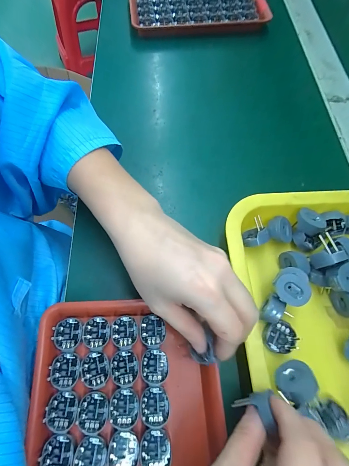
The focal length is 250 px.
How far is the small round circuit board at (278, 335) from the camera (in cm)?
23.1
